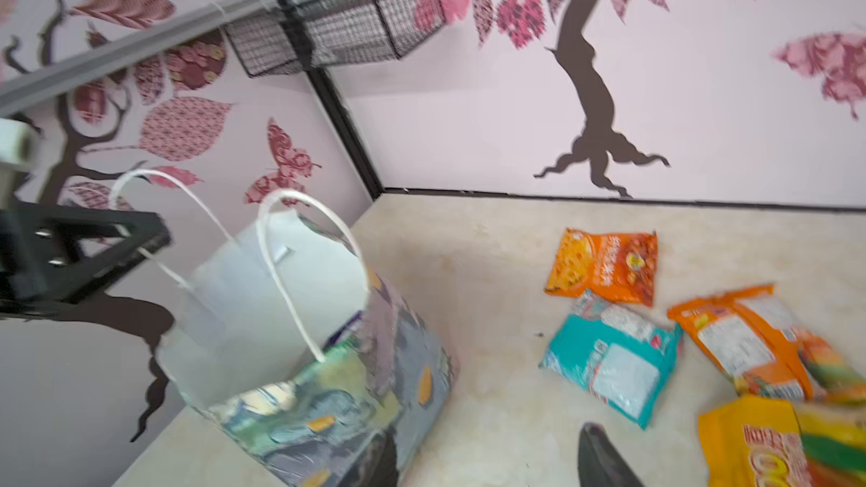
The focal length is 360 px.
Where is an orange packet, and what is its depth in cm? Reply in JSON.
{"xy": [605, 263], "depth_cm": 54.6}
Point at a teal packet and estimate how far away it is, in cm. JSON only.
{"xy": [612, 353], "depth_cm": 42.3}
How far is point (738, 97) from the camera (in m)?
0.538
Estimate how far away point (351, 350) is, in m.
0.256
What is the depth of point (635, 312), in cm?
49.9
